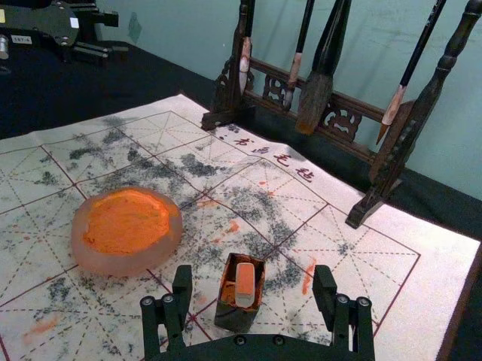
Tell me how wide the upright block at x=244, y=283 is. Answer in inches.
My estimate is 0.5 in.
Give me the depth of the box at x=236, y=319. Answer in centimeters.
19.3 cm or so.
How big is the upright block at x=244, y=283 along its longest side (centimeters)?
2.6 cm, roughly.
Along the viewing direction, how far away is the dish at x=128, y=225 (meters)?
Its depth is about 0.261 m.
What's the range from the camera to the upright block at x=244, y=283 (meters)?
It's roughly 0.173 m from the lens.
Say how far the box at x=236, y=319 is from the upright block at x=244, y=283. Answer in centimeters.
That's roughly 3.6 cm.
